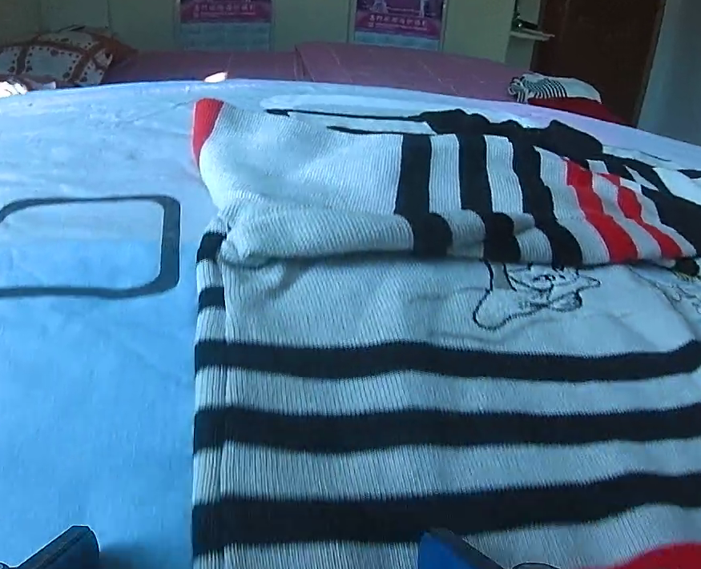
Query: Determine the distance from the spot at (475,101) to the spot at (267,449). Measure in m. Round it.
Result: Best guess: 0.5 m.
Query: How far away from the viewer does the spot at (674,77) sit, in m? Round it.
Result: Around 3.2 m.
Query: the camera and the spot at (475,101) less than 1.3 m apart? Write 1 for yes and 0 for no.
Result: 1
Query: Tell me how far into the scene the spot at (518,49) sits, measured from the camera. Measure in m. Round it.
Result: Around 2.9 m.
